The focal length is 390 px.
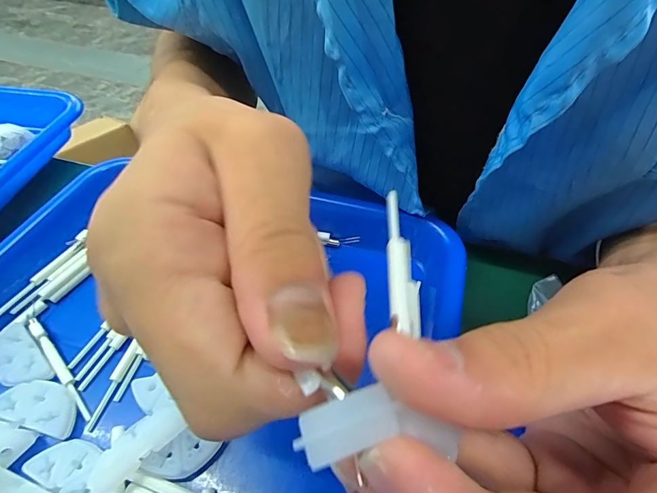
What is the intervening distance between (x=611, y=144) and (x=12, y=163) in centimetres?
34.7

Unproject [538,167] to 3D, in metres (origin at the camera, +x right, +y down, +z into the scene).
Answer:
(0.104, -0.039, 0.181)

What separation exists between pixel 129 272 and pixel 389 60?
136 millimetres

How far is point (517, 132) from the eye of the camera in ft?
0.501

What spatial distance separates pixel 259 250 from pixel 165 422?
0.127 meters

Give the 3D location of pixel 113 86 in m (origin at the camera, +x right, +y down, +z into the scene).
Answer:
(-0.904, -0.683, 1.728)

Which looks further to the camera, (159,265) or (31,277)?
(31,277)

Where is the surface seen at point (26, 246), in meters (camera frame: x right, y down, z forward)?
(-0.168, 0.000, 0.233)

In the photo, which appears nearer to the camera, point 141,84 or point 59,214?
point 59,214

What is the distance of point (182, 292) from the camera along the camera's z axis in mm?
84

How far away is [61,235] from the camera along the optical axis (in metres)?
0.245

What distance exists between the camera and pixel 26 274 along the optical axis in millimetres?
229

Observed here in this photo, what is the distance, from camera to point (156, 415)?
6.98 inches

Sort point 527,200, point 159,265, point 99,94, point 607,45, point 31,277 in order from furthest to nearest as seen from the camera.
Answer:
point 99,94, point 31,277, point 527,200, point 607,45, point 159,265

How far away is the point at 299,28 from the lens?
18.4 centimetres

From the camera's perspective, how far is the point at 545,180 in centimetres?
18.1

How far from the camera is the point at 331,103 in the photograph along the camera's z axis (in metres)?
0.202

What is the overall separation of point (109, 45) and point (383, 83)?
2.206 metres

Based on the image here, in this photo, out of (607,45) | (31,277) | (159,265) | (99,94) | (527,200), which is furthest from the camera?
(99,94)

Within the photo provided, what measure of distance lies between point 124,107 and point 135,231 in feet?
5.783

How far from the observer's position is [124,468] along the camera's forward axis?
0.531 ft

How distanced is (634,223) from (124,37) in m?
2.310

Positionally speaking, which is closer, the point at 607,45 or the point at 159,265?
the point at 159,265
